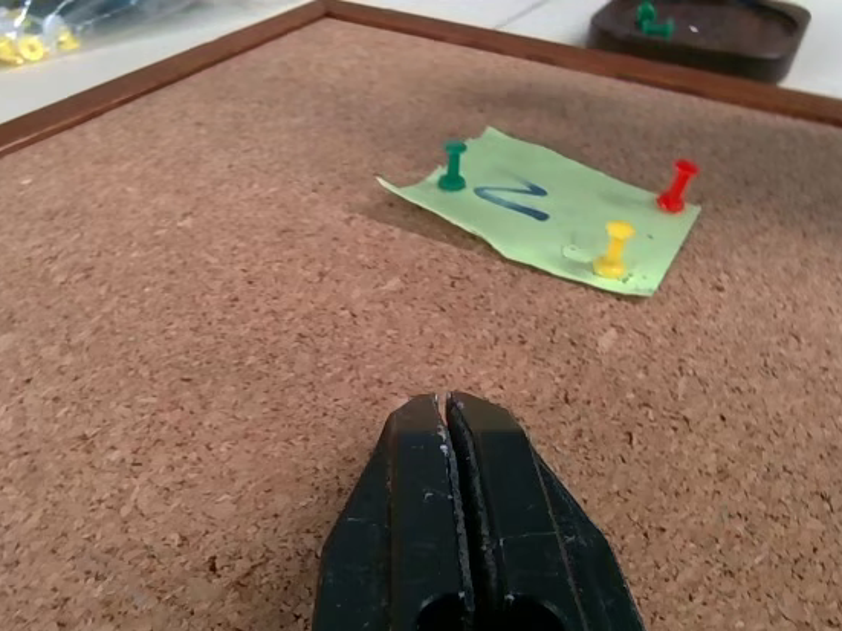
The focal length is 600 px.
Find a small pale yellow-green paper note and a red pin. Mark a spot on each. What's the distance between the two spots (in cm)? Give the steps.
Small pale yellow-green paper note: pixel (541, 203), depth ≈ 16.5 cm
Red pin: pixel (676, 184), depth ≈ 16.1 cm
Difference in the image plane ≈ 3.6 cm
Depth difference = 16.5 - 16.1 = 0.4 cm
Distance = sqrt(difference in the image plane^2 + depth difference^2) = sqrt(3.6^2 + 0.4^2) = 3.6 cm
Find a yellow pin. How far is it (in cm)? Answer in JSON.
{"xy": [613, 249], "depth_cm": 14.7}
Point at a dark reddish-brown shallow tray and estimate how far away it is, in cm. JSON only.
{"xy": [702, 34], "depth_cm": 26.2}
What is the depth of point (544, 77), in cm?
23.6
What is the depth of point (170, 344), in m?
0.127
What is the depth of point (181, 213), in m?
0.162
